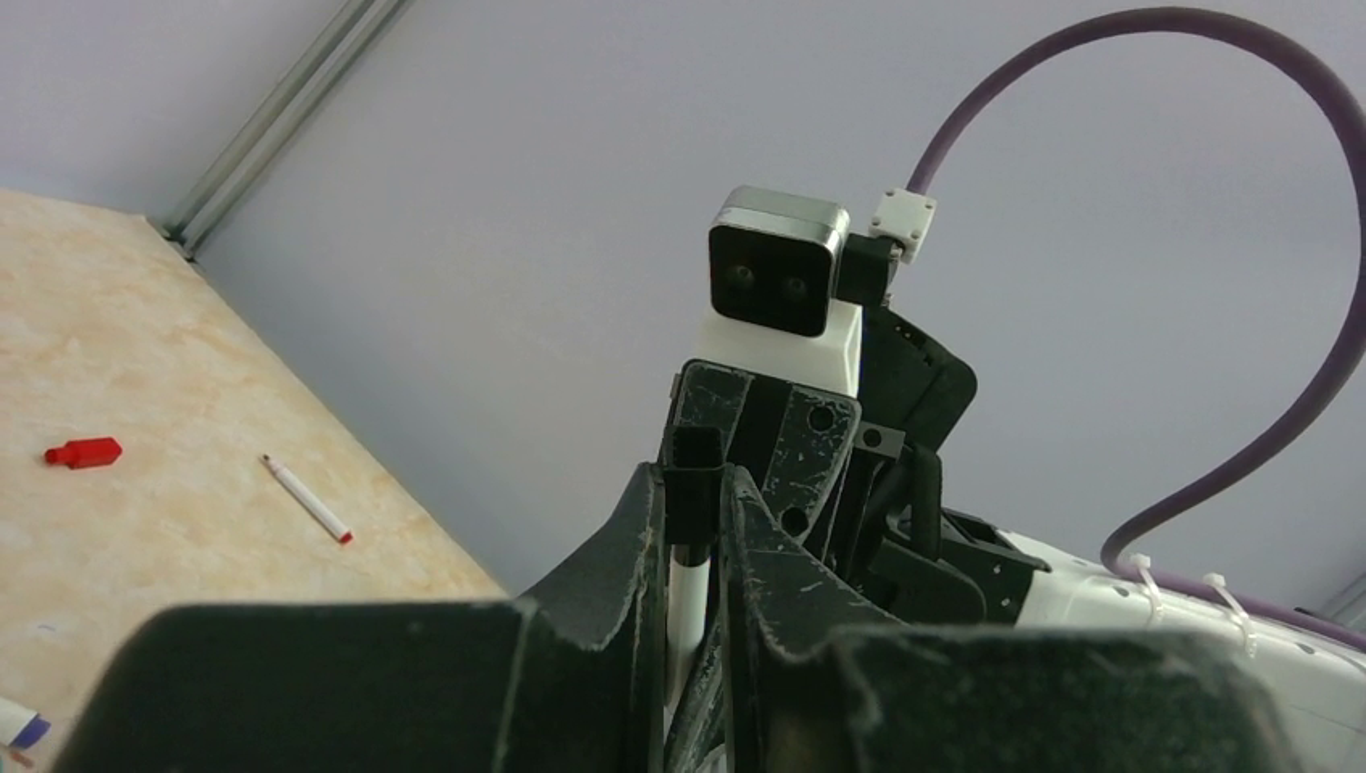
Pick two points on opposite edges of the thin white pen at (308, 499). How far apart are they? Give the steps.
True size ≈ 9.2 cm
Edge pixels: (263, 454), (351, 542)
Apparent size = √((351 - 263)² + (542 - 454)²) = 124 px
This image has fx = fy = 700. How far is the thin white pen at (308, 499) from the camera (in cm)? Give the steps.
Distance = focal length × true size / apparent size = 700 × 9.2 / 124 = 51.9 cm
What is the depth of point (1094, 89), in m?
0.598
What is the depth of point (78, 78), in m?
0.524
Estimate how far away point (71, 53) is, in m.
0.509
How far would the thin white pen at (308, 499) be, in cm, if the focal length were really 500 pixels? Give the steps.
Distance = focal length × true size / apparent size = 500 × 9.2 / 124 = 37.1 cm
